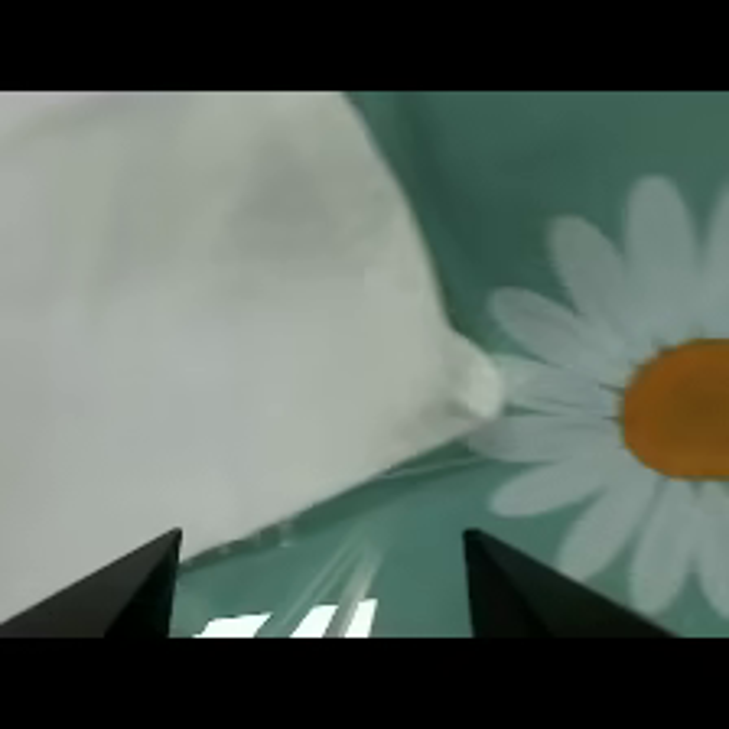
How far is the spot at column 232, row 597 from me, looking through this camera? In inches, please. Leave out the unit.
12.6
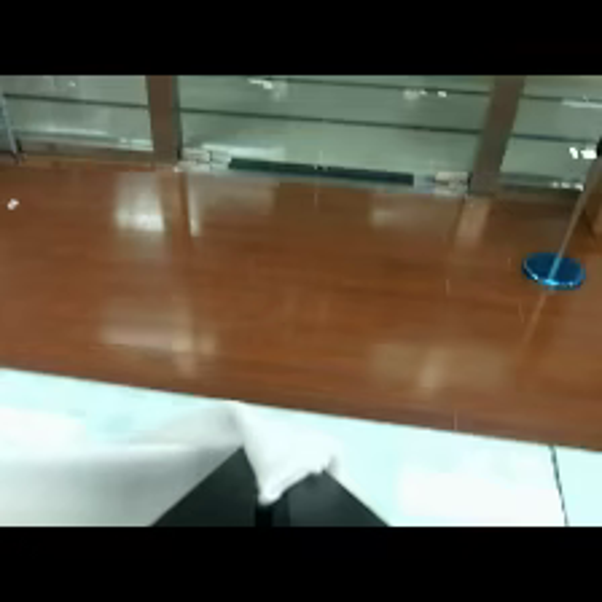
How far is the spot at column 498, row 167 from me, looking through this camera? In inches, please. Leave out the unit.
44.6
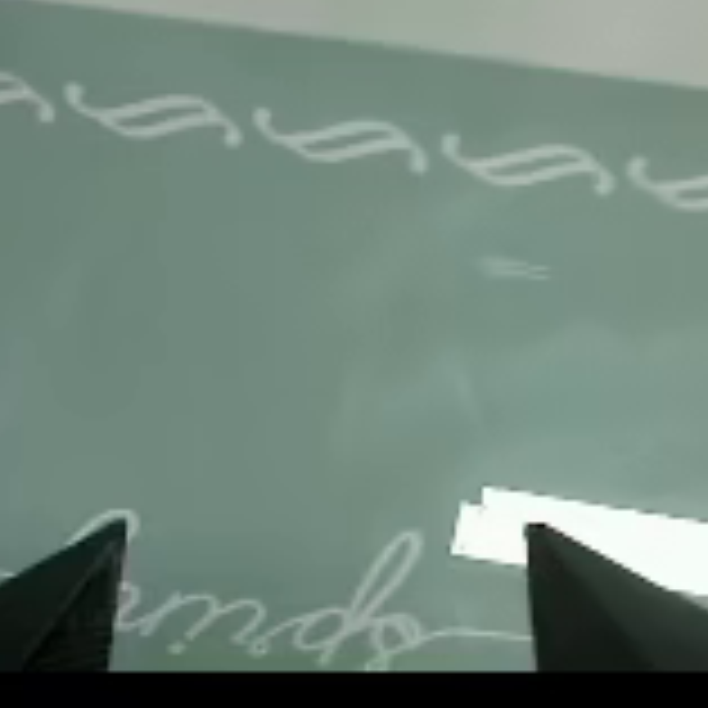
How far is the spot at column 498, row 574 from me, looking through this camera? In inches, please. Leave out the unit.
10.4
